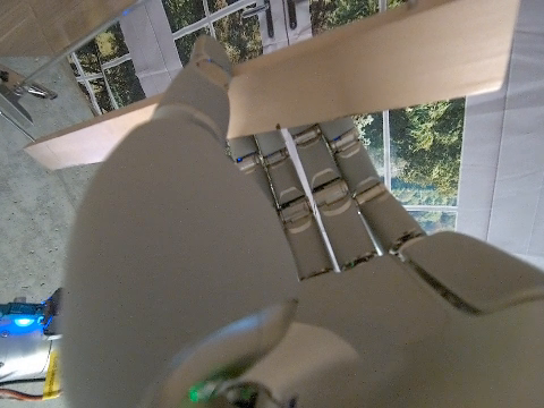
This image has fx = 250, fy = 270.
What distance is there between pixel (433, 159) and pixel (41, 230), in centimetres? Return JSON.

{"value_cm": 104.9}

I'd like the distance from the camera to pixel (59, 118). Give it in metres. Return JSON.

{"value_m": 0.809}

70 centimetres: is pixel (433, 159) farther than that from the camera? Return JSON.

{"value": false}

